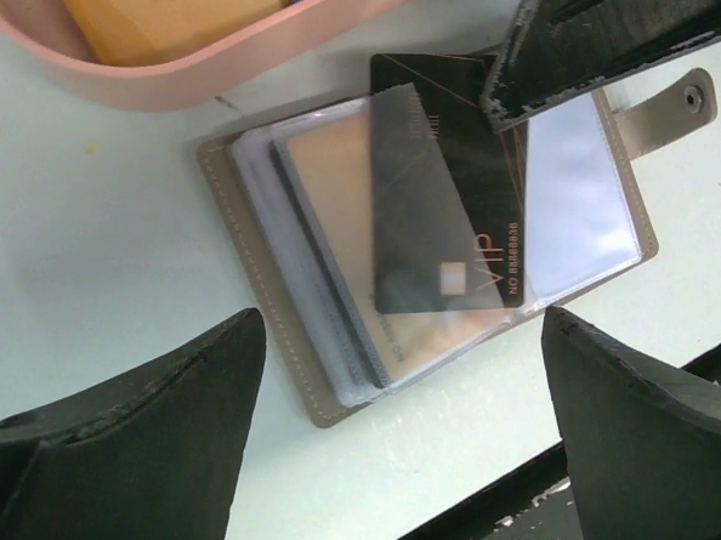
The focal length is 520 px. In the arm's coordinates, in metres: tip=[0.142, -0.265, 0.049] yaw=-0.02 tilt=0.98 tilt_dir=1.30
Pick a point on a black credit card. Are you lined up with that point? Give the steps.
Black credit card: pixel (432, 280)
Where the gripper would land, going straight down: (381, 317)
Gap right in the image ≈ 0.019 m
Gap up in the image ≈ 0.012 m
Image right, in the arm's axes = (cos(yaw), sin(yaw)) = (cos(-0.02), sin(-0.02)) = (1.000, -0.020)
Image up, in the arm's axes = (-sin(yaw), cos(yaw)) = (0.020, 1.000)
Move = gap right × image right + gap up × image up = 0.019 × (1.000, -0.020) + 0.012 × (0.020, 1.000) = (0.019, 0.012) m
Goal = tip + move = (0.142, -0.265) + (0.019, 0.012) = (0.161, -0.253) m
Distance to move = √(0.019² + 0.012²) = 0.022 m
Lined up (within 0.02 m)? 0.022 ≥ 0.02, so no
